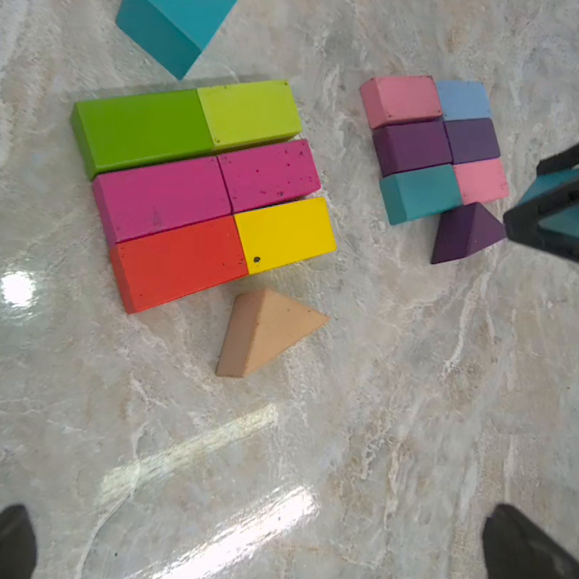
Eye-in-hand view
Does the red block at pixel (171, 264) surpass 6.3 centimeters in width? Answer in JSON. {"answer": false}
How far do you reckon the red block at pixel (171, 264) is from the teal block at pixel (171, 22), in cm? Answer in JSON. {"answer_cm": 10.6}
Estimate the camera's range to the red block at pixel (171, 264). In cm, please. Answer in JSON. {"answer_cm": 21.5}
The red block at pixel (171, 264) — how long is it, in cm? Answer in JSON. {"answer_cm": 6.2}
